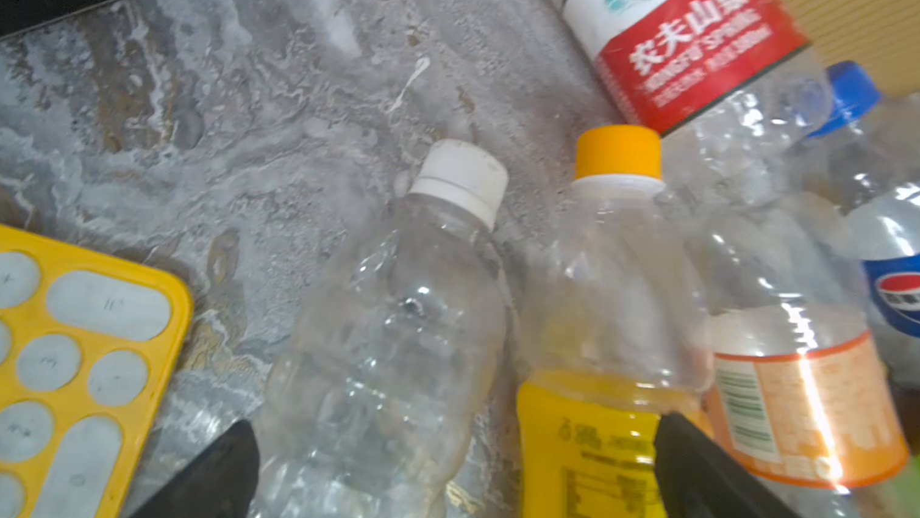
Is pulling the Pepsi bottle located at x=912, y=203 to the right in the photo a way to move it away from the yellow cap located at x=616, y=150?
Answer: yes
If you edit the photo so the yellow cap located at x=616, y=150 and the Pepsi bottle located at x=912, y=203 trade places, would the yellow cap located at x=616, y=150 then be on the right or left of the Pepsi bottle located at x=912, y=203?
Answer: right
